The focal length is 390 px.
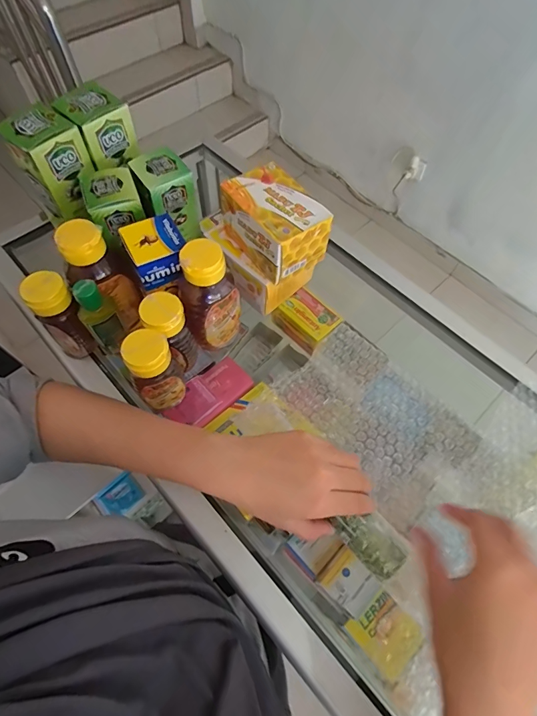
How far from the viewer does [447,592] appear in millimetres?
253

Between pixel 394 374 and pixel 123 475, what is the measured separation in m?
0.82

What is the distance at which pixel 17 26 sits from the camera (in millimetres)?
1385

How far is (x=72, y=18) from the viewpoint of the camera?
5.307 ft

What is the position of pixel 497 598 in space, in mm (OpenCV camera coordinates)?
(134, 141, 226)

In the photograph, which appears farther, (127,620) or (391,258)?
(391,258)

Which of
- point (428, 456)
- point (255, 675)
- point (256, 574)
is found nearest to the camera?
point (255, 675)

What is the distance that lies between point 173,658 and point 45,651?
0.09 m

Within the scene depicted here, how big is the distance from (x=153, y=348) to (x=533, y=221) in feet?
5.22

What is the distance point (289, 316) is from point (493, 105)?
1.24m

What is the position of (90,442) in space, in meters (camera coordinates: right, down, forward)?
(-0.152, 0.072, 0.329)

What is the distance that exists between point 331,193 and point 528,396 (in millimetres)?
1830

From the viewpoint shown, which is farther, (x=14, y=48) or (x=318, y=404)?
(x=14, y=48)

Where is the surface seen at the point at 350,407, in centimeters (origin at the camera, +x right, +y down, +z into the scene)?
(8.8, 5.3, 41.3)

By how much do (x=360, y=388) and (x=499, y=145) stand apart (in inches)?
54.79

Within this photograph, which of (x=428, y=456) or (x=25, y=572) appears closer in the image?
(x=25, y=572)

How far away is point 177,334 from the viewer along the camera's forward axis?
1.222ft

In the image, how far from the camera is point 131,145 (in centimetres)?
42.8

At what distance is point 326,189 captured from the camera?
202.5 centimetres

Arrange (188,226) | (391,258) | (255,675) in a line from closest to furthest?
1. (255,675)
2. (188,226)
3. (391,258)

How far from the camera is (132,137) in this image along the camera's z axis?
424mm

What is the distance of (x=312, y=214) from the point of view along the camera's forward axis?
38.5cm

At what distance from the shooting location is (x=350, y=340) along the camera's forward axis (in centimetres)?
45.3
